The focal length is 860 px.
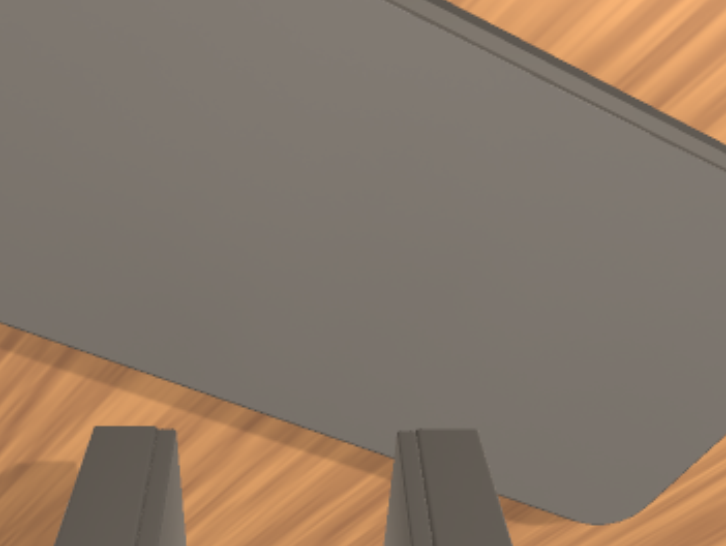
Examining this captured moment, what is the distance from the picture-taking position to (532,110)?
119 millimetres

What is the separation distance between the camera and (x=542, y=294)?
5.44 inches

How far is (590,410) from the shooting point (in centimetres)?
15.4

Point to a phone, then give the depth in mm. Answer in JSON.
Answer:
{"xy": [280, 162], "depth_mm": 122}

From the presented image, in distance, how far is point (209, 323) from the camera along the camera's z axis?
138mm

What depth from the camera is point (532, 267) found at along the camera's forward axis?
13.5 centimetres

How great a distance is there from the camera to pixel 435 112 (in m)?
0.118
